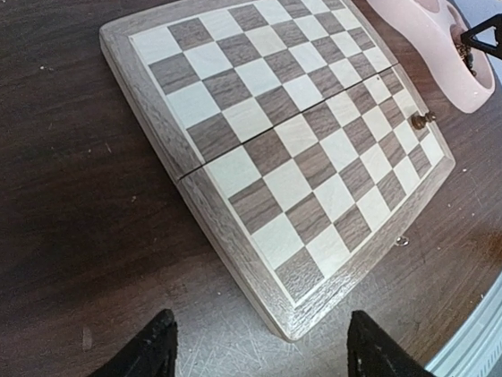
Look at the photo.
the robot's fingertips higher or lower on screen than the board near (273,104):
lower
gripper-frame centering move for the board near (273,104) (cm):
0.7 right and 3.8 up
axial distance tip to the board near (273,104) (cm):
17.5
